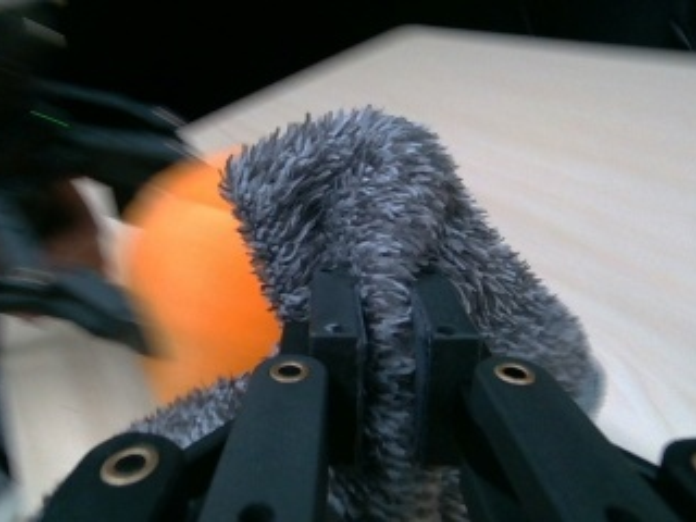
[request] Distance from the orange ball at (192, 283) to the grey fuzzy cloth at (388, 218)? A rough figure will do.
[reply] approx 6 centimeters
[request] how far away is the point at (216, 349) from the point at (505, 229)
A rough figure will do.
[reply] Around 23 centimeters, point to point.
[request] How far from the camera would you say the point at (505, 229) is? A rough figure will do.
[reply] That's 31 centimeters.
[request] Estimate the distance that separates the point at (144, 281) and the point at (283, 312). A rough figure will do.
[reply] The distance is about 7 centimeters.
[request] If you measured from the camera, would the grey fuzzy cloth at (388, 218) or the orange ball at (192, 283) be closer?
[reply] That would be the grey fuzzy cloth.
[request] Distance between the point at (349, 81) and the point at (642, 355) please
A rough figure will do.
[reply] Straight line: 46 centimeters.
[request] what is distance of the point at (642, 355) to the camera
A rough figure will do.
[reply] The point at (642, 355) sits about 22 centimeters away.
